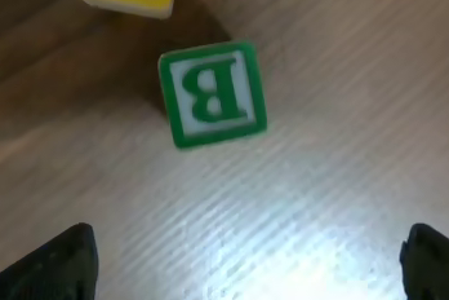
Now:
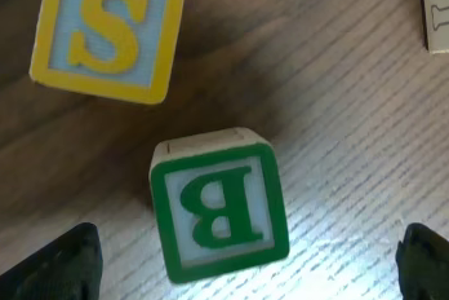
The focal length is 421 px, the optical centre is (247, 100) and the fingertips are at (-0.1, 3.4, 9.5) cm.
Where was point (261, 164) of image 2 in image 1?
[244, 57]
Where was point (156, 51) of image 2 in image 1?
out of view
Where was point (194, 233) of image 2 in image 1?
[193, 110]
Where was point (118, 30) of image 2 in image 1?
out of view
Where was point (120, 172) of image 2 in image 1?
[135, 80]
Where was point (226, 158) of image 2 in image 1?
[216, 52]
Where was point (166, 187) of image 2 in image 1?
[171, 73]
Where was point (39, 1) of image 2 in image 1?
out of view
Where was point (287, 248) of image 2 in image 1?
[265, 123]
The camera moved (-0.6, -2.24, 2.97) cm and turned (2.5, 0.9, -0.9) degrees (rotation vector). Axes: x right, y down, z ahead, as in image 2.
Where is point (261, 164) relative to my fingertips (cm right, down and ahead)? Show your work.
Match in image 1: (244, 57)
Lens distortion: small
Corrected for the turn = (244, 57) rotated by (-2.5, -0.9, 0.9) degrees = (238, 75)
Shift in y = 75 − 164 = -89 px
Pixels from centre = 75 − 100 = -25 px
Depth = (focal length × move down − pixels from centre × move ahead) / shift = (421 × (-2.24) − (-25) × 2.97) / (-89) = (-943.04 − (-74.25)) / (-89) = -868.79 / (-89) = 9.8 cm
Right of the camera = (x − centre x) × depth / focal length = (261 − 247) × 9.8 / 421 = 0.3 cm
Down from the camera = (y − centre y) × depth / focal length = (164 − 100) × 9.8 / 421 = 1.5 cm
From the fingertips = (right, down, depth) − fingertips = (0.3, 1.5, 9.8) − (-0.1, 3.4, 9.5) = (0.4, -1.9, 0.3) cm
Between the fingers? maybe
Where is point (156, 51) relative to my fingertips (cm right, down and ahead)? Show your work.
Match in image 1: out of view, so can't triangulate
Depth by eye ≈ 9.3 cm
Right of the camera = (x − centre x) × depth / focal length = (156 − 247) × 9.3 / 421 = -2.0 cm
Down from the camera = (y − centre y) × depth / focal length = (51 − 100) × 9.3 / 421 = -1.1 cm
From the fingertips = (right, down, depth) − fingertips = (-2.0, -1.1, 9.3) − (-0.1, 3.4, 9.5) = (-1.9, -4.5, -0.2) cm
Between the fingers? no
